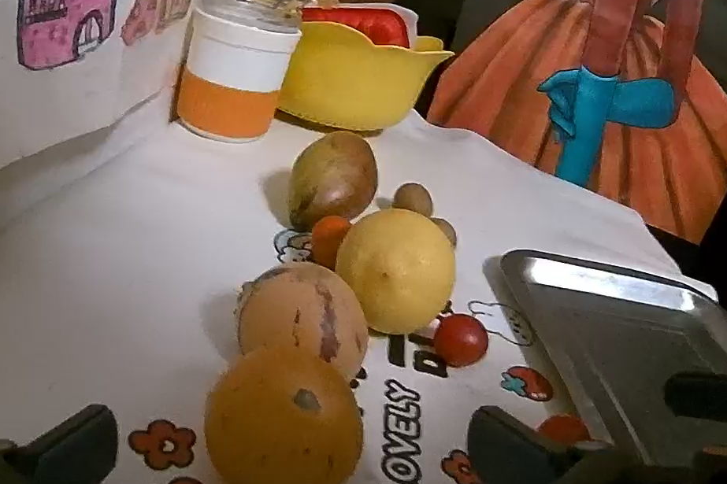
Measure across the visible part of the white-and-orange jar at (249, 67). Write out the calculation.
Physical size ≈ 7.9 cm
Opposite edges: (184, 54), (285, 75)
Size in the image = sqrt((285 - 184)^2 + (75 - 54)^2) = 103 px
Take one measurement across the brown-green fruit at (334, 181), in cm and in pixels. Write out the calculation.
Physical size ≈ 5.5 cm
Opposite edges: (287, 181), (378, 181)
Size in the image = 378 - 287 = 91 px
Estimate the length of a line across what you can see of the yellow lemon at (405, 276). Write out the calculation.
Physical size ≈ 5.4 cm
Opposite edges: (369, 214), (432, 321)
Size in the image = sqrt((432 - 369)^2 + (321 - 214)^2) = 124 px
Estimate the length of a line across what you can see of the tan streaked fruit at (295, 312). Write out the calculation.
Physical size ≈ 4.8 cm
Opposite edges: (238, 299), (367, 330)
Size in the image = sqrt((367 - 238)^2 + (330 - 299)^2) = 133 px
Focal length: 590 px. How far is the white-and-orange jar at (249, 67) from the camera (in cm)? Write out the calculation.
Depth = focal length * physical size / size in the image = 590 * 7.9 / 103 = 45.3 cm
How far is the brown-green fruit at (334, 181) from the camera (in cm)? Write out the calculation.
Depth = focal length * physical size / size in the image = 590 * 5.5 / 91 = 35.7 cm
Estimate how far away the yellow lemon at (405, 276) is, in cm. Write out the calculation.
Depth = focal length * physical size / size in the image = 590 * 5.4 / 124 = 25.7 cm
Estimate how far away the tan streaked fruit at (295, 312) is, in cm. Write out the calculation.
Depth = focal length * physical size / size in the image = 590 * 4.8 / 133 = 21.3 cm
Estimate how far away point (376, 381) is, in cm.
23.7
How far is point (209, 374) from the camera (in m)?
0.21
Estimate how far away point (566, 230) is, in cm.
47.9
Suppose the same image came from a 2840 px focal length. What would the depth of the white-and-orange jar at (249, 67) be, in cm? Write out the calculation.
Depth = focal length * physical size / size in the image = 2840 * 7.9 / 103 = 217.8 cm
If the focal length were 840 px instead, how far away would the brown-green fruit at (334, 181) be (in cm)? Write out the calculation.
Depth = focal length * physical size / size in the image = 840 * 5.5 / 91 = 50.8 cm
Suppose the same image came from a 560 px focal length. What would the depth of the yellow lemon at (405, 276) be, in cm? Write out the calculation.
Depth = focal length * physical size / size in the image = 560 * 5.4 / 124 = 24.4 cm
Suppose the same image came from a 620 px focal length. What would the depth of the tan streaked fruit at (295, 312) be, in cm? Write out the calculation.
Depth = focal length * physical size / size in the image = 620 * 4.8 / 133 = 22.4 cm
